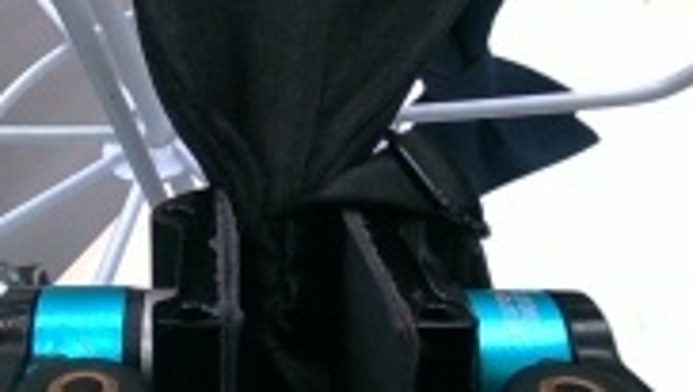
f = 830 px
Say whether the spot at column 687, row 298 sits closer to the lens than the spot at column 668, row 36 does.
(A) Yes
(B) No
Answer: (A)
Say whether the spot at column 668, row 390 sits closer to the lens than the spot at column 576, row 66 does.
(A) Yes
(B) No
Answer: (A)
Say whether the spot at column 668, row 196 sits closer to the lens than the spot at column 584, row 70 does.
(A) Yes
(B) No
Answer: (A)
